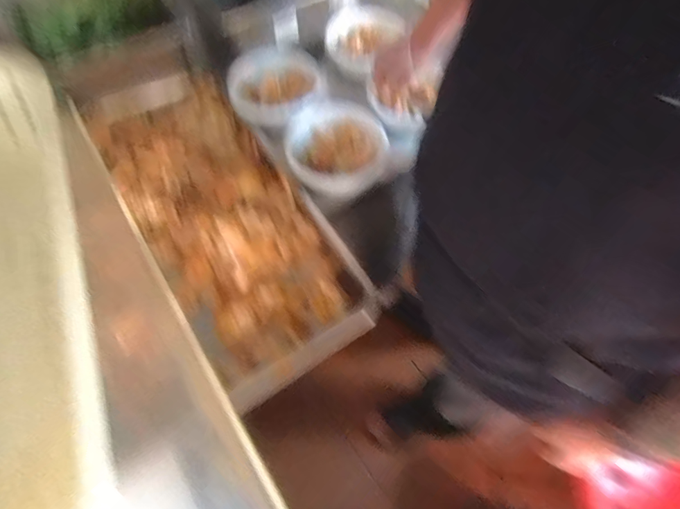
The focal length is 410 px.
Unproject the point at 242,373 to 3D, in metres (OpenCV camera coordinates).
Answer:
(-0.122, 0.149, 0.525)

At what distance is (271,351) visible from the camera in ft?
1.779

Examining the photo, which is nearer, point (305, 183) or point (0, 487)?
point (0, 487)

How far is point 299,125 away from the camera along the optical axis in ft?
2.369

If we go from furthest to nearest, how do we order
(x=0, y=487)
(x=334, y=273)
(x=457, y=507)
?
1. (x=457, y=507)
2. (x=334, y=273)
3. (x=0, y=487)

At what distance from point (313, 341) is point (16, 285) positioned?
0.361 m

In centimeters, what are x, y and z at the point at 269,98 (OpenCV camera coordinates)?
(-14.0, -31.0, 80.9)

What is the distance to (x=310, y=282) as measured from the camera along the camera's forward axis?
606 millimetres

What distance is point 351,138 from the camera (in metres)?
0.730

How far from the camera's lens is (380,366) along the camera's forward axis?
1417 mm

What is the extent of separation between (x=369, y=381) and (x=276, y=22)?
43.26 inches

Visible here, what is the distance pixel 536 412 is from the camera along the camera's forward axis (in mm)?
493

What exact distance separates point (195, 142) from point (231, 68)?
0.540 feet

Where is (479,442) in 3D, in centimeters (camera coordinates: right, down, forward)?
(43.7, 59.0, 127.3)

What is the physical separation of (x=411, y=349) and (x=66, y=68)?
1.206 meters

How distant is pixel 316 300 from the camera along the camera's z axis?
0.589 meters

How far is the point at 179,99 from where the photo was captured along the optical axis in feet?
2.642

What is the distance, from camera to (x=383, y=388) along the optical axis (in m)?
1.388

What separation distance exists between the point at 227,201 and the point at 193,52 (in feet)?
1.149

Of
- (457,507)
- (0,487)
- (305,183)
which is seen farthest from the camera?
(457,507)

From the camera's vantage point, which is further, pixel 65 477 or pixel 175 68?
pixel 175 68

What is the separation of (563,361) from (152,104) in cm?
79.4

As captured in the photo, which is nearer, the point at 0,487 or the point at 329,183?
the point at 0,487
